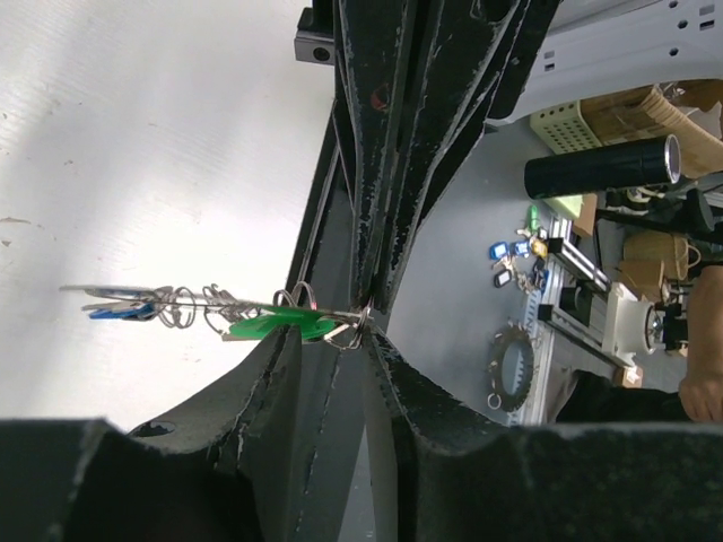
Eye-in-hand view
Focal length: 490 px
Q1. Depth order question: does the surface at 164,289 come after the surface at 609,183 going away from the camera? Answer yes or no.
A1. No

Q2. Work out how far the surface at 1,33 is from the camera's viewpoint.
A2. 31.5 centimetres

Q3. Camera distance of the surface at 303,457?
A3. 49.3 centimetres

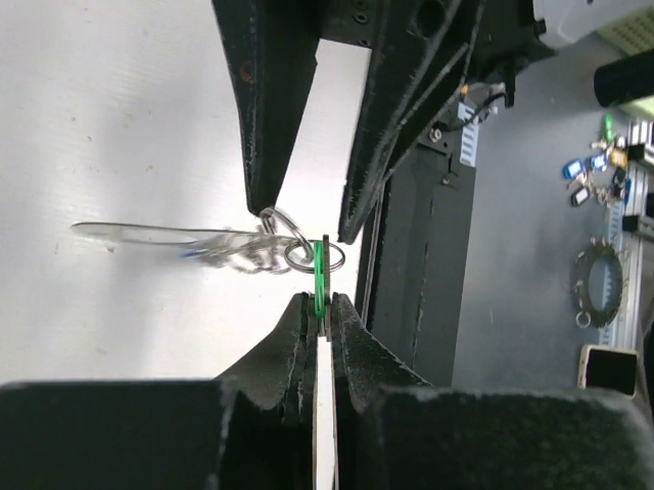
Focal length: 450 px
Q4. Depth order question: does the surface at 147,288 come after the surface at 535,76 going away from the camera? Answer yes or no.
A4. No

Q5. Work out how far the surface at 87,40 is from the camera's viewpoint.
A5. 33.7 centimetres

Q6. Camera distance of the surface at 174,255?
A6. 36.7 centimetres

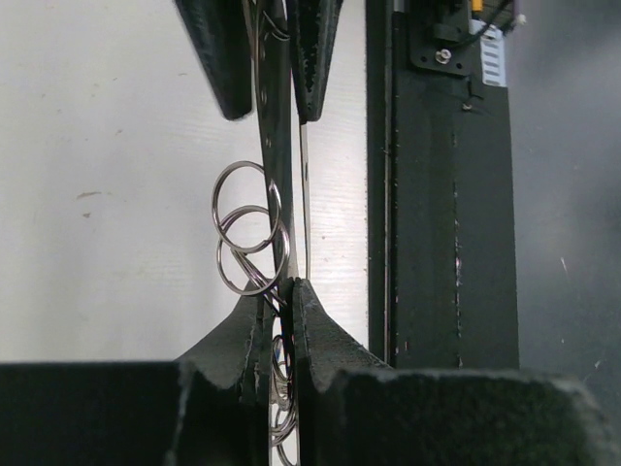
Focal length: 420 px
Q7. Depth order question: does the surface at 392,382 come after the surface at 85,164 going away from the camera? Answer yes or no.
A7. No

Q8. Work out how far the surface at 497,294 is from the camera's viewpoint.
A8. 41.1 centimetres

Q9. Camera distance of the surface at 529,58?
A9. 46.8 centimetres

